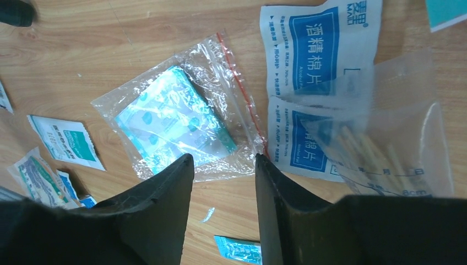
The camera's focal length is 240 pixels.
Sweeping a vertical line from the image's left edge toward its right, would it reach the white packet at (320, 38) before the bagged pack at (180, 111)?
no
If the camera were pointing due north, would the bagged pack be east or west of the white packet at (320, 38)?
west
Which of the bagged pack or the white packet at (320, 38) would a wiper moving upward from the image's bottom border reach sooner?
the bagged pack
